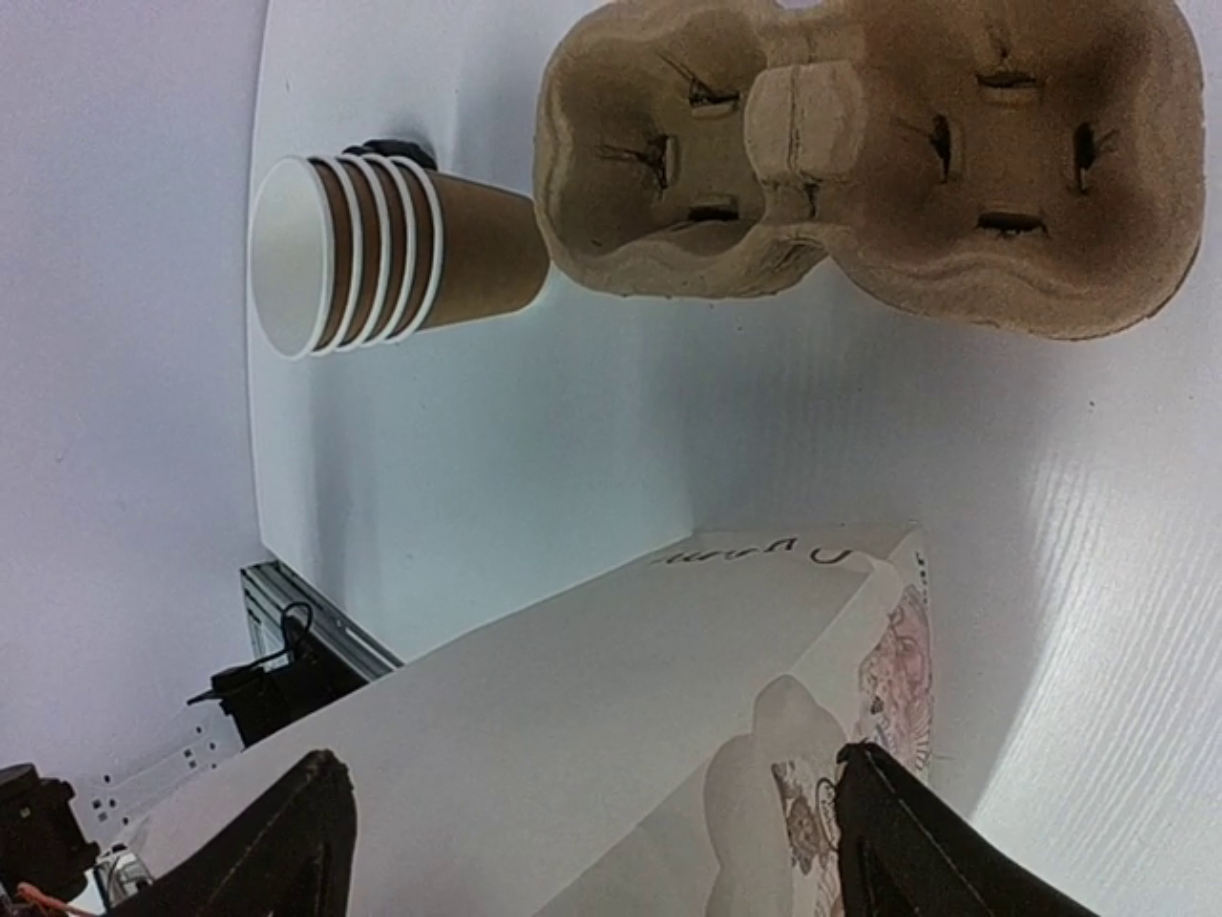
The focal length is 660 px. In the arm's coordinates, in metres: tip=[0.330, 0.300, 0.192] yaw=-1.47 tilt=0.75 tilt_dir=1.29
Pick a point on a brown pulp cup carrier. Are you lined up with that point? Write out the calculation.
Brown pulp cup carrier: at (860, 153)
Going straight down, the gripper lands at: (918, 509)
Gap right in the picture ≈ 0.001 m
Gap up in the picture ≈ 0.117 m
Picture right, in the arm's axes = (cos(yaw), sin(yaw)) = (cos(-1.47), sin(-1.47)) = (0.101, -0.995)
Picture up, in the arm's axes = (-sin(yaw), cos(yaw)) = (0.995, 0.101)
Move = gap right × picture right + gap up × picture up = 0.001 × (0.101, -0.995) + 0.117 × (0.995, 0.101) = (0.117, 0.011) m
Goal = tip + move = (0.330, 0.300) + (0.117, 0.011) = (0.447, 0.311) m
Length of the move = √(0.117² + 0.011²) = 0.118 m
Lined up (within 0.02 m)? 0.118 ≥ 0.02, so no
